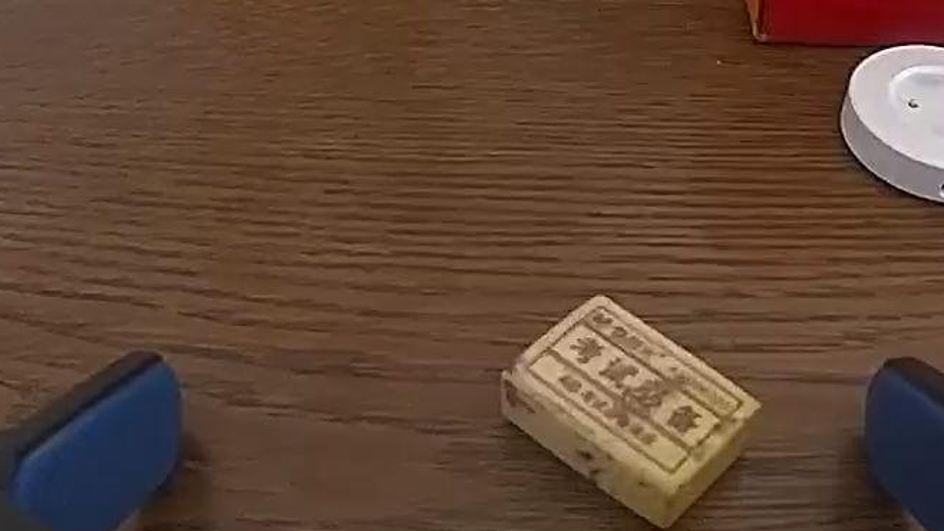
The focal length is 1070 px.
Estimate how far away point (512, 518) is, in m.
0.143
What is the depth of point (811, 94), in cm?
21.9
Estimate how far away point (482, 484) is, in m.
0.148
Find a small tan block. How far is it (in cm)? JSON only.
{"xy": [633, 409], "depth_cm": 14.3}
